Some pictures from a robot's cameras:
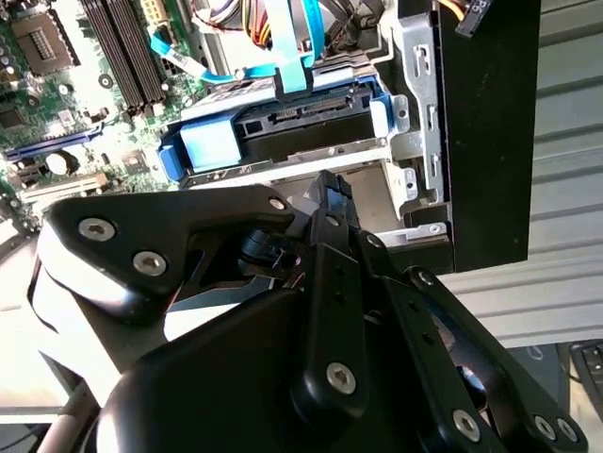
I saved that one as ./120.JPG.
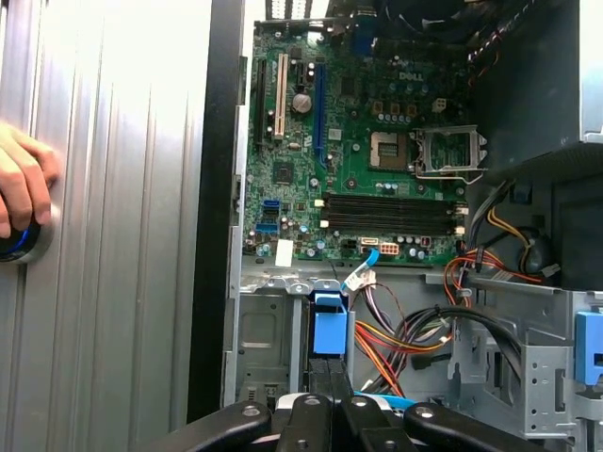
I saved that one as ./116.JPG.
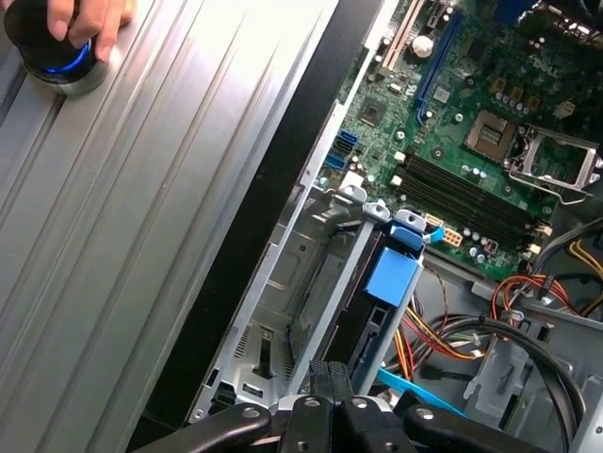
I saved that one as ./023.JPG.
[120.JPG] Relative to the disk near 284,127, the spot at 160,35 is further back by 0.088 m.
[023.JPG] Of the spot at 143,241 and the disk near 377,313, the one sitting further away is the spot at 143,241.
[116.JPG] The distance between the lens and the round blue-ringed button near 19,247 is 0.355 m.
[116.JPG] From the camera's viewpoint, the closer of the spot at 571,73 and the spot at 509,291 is the spot at 571,73.
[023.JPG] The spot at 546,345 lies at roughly 0.290 m from the camera.
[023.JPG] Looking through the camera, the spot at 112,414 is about 0.339 m away.
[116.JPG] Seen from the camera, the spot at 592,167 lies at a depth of 0.328 m.
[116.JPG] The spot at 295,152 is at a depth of 0.386 m.
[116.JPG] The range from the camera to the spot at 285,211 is 0.381 m.
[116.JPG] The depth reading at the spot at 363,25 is 0.372 m.
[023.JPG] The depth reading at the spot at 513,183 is 0.347 m.
